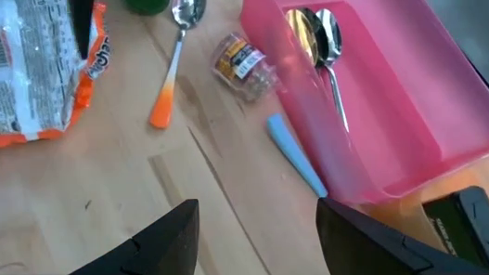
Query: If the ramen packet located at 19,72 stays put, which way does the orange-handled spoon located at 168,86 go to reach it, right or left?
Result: left
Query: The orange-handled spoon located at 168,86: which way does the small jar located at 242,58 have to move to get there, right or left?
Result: left
